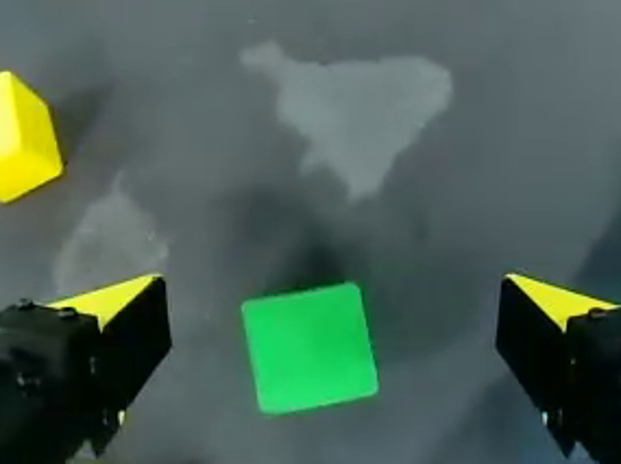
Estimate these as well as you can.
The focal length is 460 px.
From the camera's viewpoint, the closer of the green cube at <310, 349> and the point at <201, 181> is the green cube at <310, 349>.
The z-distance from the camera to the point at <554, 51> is 156 mm.
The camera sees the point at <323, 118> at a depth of 152 mm.
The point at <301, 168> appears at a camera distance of 150 mm.
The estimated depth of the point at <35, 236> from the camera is 145 mm.
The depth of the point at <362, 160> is 150 mm.
